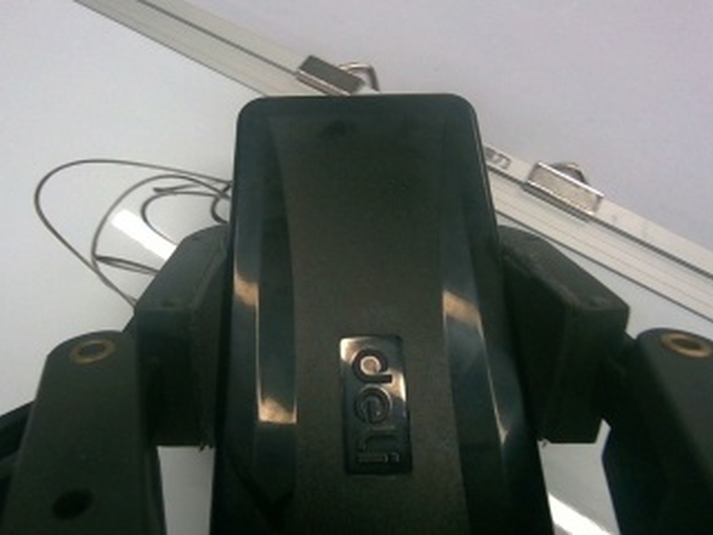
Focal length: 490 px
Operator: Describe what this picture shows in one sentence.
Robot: A black gripper holds a black block marked "deli" over a glossy white surface with dark looping lines and a pale metal edge with clips.
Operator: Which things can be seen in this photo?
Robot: Black eraser, gripper fingers, whiteboard, dark scribble, metal frame, clips
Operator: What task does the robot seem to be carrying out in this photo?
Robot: It seems to be wiping dark looping marks off a whiteboard with an eraser.
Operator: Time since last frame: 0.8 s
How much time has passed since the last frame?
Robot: 0.8 s
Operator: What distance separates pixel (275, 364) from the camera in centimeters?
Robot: 7.6 centimeters
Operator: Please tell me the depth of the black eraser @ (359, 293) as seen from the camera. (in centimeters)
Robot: 8.1 centimeters
